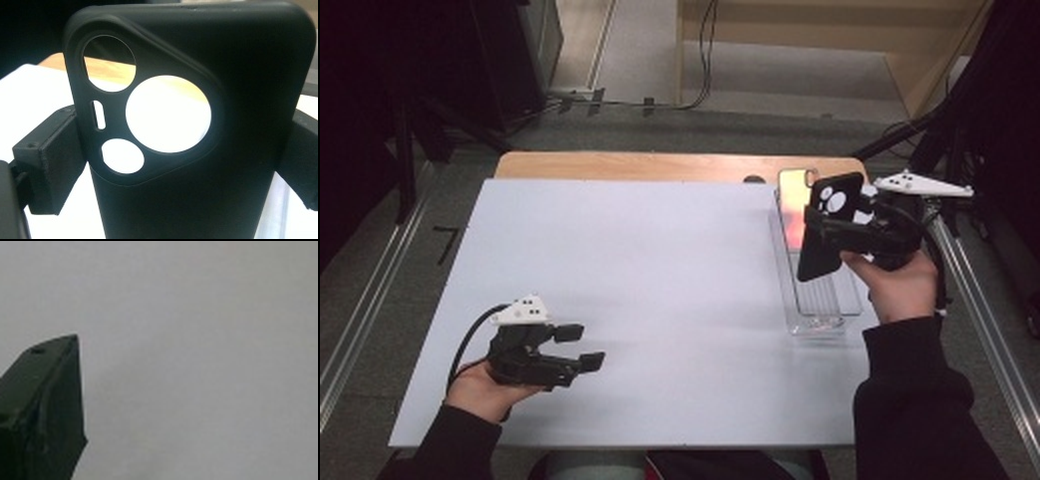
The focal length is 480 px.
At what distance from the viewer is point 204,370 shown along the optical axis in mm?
194

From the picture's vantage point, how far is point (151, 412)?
0.586 feet

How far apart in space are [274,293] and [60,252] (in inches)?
3.96

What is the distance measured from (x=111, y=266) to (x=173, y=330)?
0.130 ft

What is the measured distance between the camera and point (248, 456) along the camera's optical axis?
18.0 cm

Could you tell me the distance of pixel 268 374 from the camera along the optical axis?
0.664ft

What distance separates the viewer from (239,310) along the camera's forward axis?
217 millimetres

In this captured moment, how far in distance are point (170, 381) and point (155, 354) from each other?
13 mm

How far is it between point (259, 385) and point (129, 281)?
7.1 cm

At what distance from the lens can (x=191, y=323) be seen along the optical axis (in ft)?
0.673

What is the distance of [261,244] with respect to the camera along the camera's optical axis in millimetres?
244

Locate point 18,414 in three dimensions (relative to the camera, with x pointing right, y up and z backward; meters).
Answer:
(-0.021, -0.008, -0.074)

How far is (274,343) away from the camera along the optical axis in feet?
0.696

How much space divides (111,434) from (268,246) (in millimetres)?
134

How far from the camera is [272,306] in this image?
0.735 feet

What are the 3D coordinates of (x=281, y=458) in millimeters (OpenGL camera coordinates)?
(47, -38, -183)

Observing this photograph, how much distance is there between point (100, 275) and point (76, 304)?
19mm

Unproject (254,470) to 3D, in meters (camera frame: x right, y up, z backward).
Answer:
(0.036, -0.041, -0.177)
